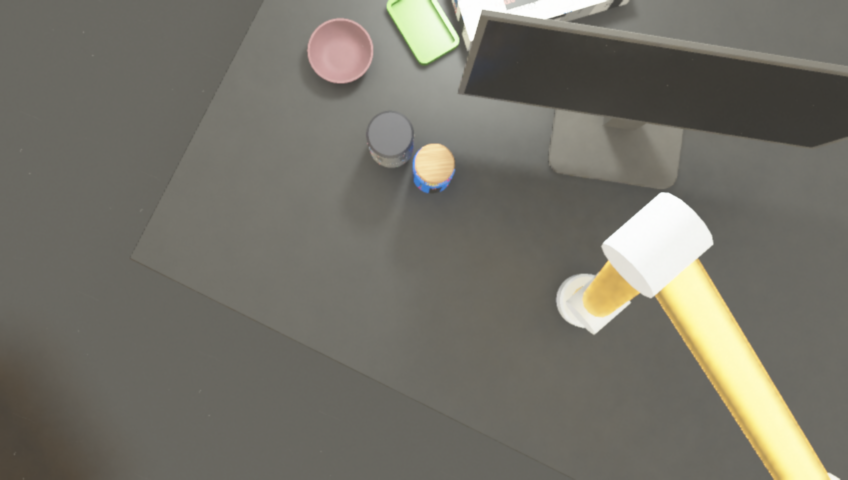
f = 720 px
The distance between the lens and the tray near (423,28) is 122.4 centimeters.
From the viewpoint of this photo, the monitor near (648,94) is 96.4 centimeters away.
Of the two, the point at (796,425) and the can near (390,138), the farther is the can near (390,138).
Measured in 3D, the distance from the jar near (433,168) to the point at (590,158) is 29.5 centimeters.
